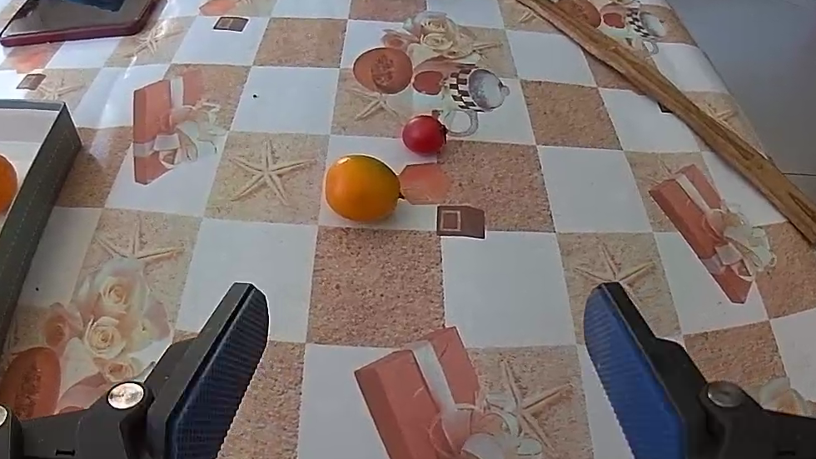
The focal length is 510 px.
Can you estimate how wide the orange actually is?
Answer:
About 1.5 inches.
